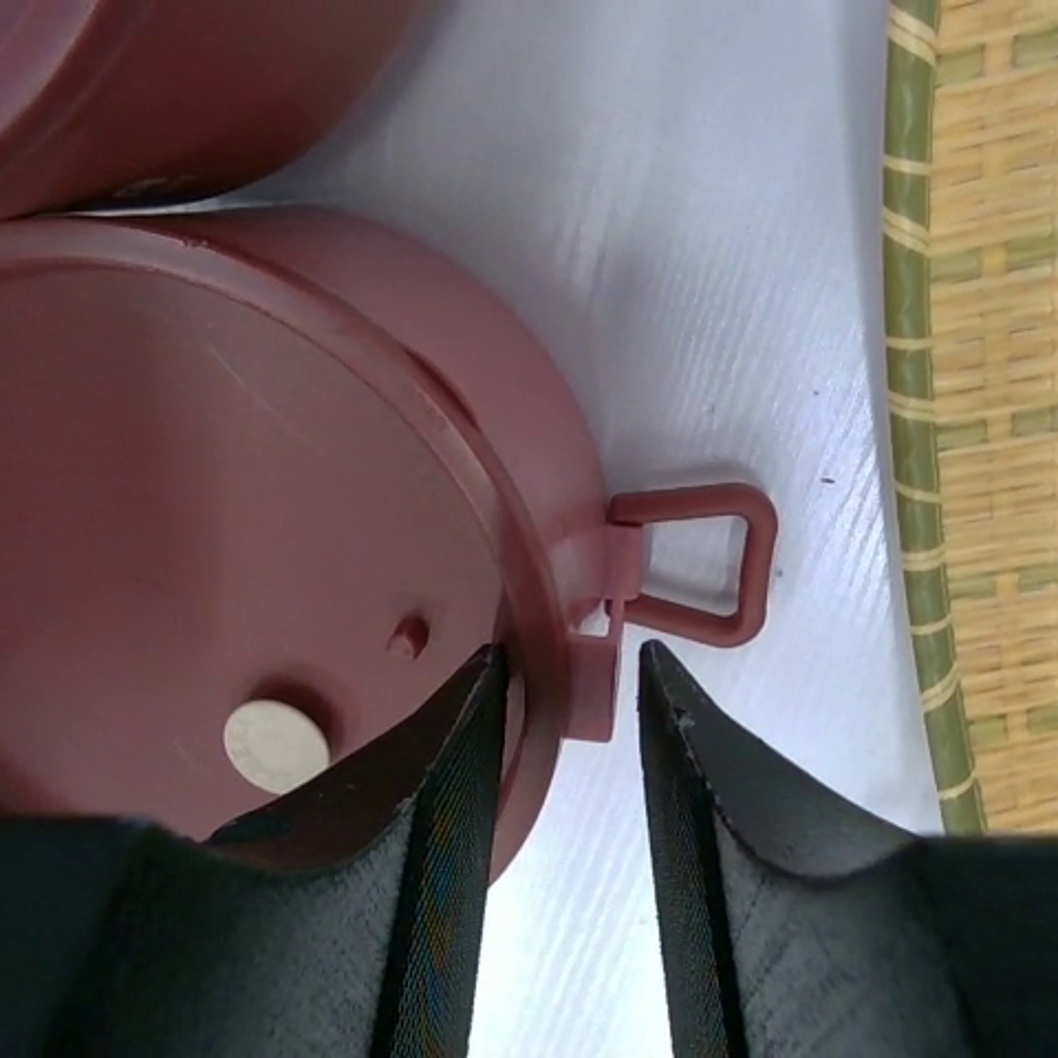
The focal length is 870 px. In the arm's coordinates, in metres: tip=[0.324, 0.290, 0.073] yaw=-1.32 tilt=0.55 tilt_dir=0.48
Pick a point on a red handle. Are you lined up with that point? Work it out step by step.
Red handle: pixel (713, 501)
Spot straight below the gripper: (566, 653)
Offset right in the picture ≈ 0.025 m
Offset up in the picture ≈ 0.012 m
Picture right, in the arm's axes = (cos(yaw), sin(yaw)) = (cos(-1.32), sin(-1.32)) = (0.248, -0.969)
Picture up, in the arm's axes = (-sin(yaw), cos(yaw)) = (0.969, 0.248)
Move = offset right * picture right + offset up * picture up = 0.025 * (0.248, -0.969) + 0.012 * (0.969, 0.248) = (0.018, -0.021) m
New position = tip + move = (0.324, 0.290) + (0.018, -0.021) = (0.342, 0.269) m
Length of the move = sqrt(0.018^2 + (-0.021)^2) = 0.028 m
Lined up (within 0.02 m)? 0.028 >= 0.02, so no
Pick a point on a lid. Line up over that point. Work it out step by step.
Lid: pixel (170, 516)
Spot straight below the gripper: (566, 653)
Offset right in the picture ≈ -0.070 m
Offset up in the picture ≈ 0.021 m
Picture right, in the arm's axes = (cos(yaw), sin(yaw)) = (cos(-1.32), sin(-1.32)) = (0.248, -0.969)
Picture up, in the arm's axes = (-sin(yaw), cos(yaw)) = (0.969, 0.248)
Move = offset right * picture right + offset up * picture up = -0.070 * (0.248, -0.969) + 0.021 * (0.969, 0.248) = (0.003, 0.073) m
New position = tip + move = (0.324, 0.290) + (0.003, 0.073) = (0.327, 0.363) m
Length of the move = sqrt(0.003^2 + 0.073^2) = 0.073 m
Lined up before moving (within 0.02 m)? 0.073 >= 0.02, so no
